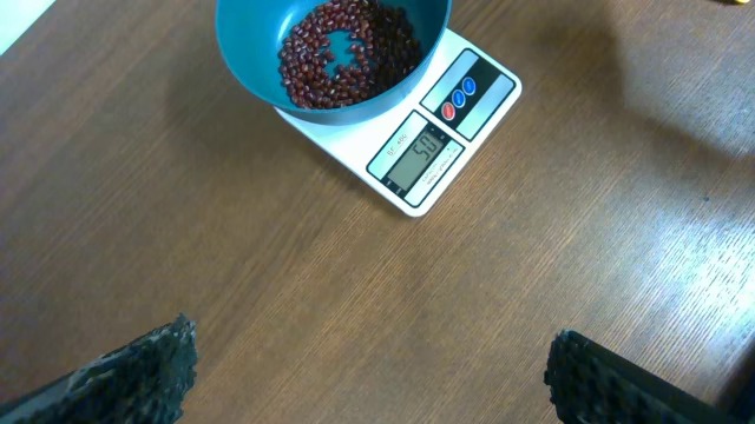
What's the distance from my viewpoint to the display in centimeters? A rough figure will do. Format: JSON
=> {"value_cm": 32}
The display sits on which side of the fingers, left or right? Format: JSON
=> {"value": "right"}
